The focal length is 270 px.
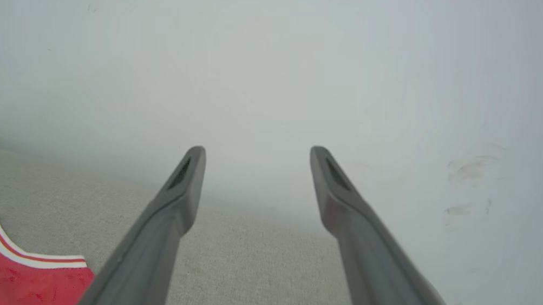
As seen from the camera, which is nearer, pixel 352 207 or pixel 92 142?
pixel 352 207

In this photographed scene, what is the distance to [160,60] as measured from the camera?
1.523 feet

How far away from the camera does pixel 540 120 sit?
448 millimetres

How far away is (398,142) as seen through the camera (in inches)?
19.23

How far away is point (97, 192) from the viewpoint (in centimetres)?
39.5

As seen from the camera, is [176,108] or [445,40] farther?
[176,108]

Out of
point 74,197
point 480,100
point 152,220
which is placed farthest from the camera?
point 480,100

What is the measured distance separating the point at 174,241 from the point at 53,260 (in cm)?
29.9

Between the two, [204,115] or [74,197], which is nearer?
[74,197]

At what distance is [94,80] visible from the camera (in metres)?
0.49

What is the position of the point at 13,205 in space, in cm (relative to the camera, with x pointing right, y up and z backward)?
(-34.7, -7.2, -32.7)

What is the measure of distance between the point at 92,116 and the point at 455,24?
26.64 inches

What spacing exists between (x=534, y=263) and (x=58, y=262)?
856 mm

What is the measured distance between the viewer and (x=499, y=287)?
61.6 centimetres

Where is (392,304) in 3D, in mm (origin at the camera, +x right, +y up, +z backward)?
(26, -32, -59)

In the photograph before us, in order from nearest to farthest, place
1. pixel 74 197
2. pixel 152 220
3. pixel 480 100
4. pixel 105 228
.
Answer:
pixel 152 220 < pixel 105 228 < pixel 74 197 < pixel 480 100

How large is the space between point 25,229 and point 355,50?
0.52 metres

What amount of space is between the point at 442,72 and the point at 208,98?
1.299ft

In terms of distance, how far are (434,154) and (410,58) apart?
0.18m

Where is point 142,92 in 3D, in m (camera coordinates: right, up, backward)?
(-0.251, 0.116, -0.494)

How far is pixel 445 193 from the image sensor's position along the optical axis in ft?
1.72

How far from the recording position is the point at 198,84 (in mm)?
475

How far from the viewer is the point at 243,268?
0.33 m
